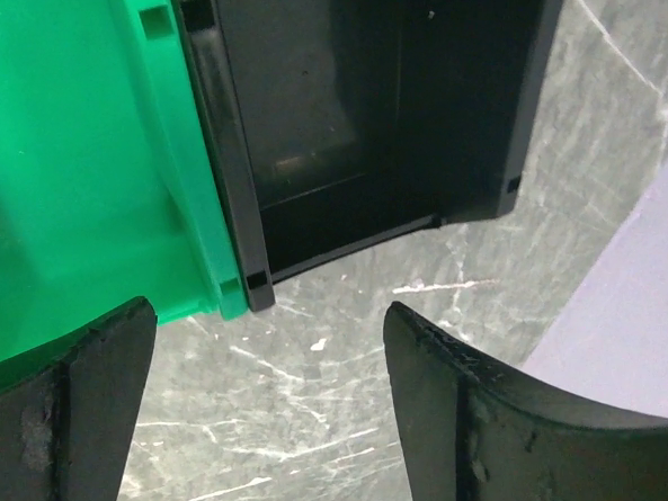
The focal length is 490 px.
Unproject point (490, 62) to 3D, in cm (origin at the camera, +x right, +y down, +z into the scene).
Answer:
(5.7, -6.9, 18.3)

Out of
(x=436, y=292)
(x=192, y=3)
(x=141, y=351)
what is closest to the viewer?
(x=192, y=3)

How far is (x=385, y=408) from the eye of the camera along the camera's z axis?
1.501 feet

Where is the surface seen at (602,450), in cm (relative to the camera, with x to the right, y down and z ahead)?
(2.6, 1.9, 4.9)

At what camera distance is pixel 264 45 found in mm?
201

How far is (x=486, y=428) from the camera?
0.247 feet

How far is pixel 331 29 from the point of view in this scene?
0.210 metres

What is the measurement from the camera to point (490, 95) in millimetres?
189

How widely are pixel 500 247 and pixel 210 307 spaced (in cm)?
24.1

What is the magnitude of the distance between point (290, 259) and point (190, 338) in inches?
4.05

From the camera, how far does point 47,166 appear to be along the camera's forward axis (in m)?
0.187

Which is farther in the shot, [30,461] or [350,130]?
[350,130]

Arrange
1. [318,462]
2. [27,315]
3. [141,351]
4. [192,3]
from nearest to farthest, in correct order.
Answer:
[192,3]
[141,351]
[27,315]
[318,462]

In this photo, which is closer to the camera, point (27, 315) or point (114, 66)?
point (114, 66)

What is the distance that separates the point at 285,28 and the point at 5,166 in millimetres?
126

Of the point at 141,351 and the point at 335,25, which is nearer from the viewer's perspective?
the point at 141,351

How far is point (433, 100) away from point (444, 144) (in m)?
0.020

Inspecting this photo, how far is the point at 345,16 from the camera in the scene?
20.9 centimetres

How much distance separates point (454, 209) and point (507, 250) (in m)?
0.166

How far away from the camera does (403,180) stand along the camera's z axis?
26.4 cm

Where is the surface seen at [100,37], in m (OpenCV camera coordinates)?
(-0.086, -0.078, 0.170)

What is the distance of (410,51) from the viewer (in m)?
0.224

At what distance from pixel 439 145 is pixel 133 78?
0.136m
